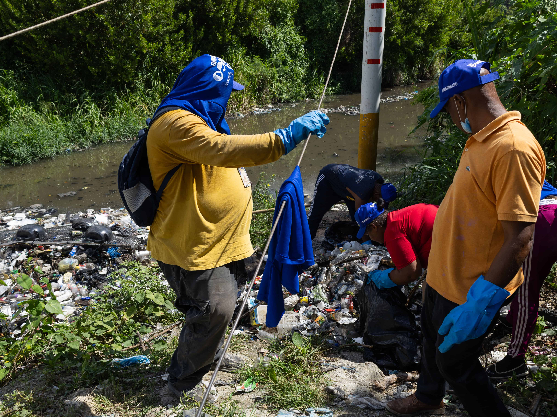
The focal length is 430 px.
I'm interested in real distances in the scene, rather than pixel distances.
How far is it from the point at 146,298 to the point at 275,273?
1134 millimetres

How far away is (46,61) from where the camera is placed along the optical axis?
9.38 meters

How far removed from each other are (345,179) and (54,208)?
4.52 meters

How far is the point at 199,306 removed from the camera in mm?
2263

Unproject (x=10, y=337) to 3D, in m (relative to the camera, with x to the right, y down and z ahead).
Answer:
(-1.84, 0.88, 2.97)

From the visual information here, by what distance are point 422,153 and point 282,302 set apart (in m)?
3.24

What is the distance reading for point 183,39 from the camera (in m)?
11.8

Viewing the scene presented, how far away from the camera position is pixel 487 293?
5.35 feet

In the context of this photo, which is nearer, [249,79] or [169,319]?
[169,319]

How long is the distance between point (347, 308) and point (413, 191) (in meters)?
1.72

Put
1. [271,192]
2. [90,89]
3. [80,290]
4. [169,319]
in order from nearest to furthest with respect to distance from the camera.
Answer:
[169,319]
[80,290]
[271,192]
[90,89]

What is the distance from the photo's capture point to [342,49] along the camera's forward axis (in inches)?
609

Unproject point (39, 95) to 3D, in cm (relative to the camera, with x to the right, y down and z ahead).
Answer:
(-522, -246, 947)

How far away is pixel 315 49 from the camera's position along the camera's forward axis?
1585 cm

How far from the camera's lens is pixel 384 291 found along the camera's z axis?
9.46ft

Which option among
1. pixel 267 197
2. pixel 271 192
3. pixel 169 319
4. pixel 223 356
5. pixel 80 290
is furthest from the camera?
pixel 271 192

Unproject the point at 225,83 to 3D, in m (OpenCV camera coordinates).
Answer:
(-0.28, -0.65, 2.26)

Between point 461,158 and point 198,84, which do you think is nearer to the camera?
point 461,158

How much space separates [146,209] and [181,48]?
32.3ft

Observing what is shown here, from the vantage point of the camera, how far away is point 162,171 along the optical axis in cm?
216

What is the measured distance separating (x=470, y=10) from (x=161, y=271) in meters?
3.53

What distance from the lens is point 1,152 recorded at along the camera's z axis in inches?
325
